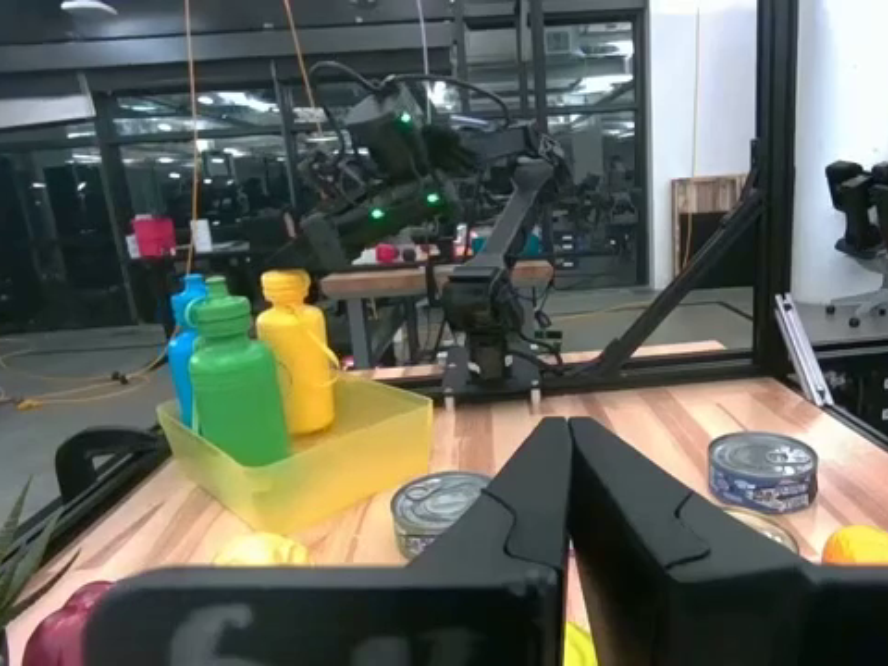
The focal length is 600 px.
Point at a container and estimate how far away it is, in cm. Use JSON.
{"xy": [291, 326], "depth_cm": 62.5}
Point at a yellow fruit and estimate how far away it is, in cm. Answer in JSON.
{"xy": [259, 548], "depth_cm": 36.0}
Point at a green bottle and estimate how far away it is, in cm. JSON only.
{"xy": [234, 369], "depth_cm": 51.5}
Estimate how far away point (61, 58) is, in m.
3.832
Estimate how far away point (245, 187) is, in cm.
410.4
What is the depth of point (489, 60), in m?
4.388
